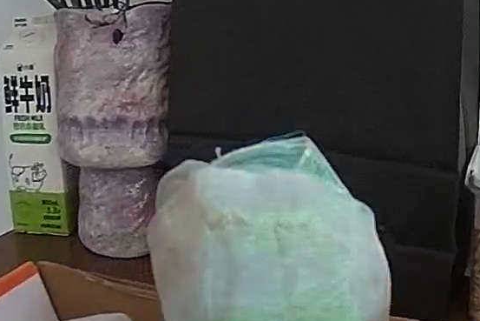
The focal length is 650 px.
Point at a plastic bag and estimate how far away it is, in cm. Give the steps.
Pixel: (270, 269)
Edge pixels: (162, 307), (385, 259)
Size in the image = √((385 - 162)² + (307 - 259)²) = 228 px
True size ≈ 4.4 cm
Depth = focal length × true size / size in the image = 650 × 4.4 / 228 = 12.5 cm
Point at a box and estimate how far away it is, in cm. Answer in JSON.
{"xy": [39, 178], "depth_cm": 66.5}
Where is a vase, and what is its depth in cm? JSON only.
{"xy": [111, 57], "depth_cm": 55.9}
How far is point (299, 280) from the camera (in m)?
0.118
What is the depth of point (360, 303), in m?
0.119
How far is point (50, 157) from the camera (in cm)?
65.6
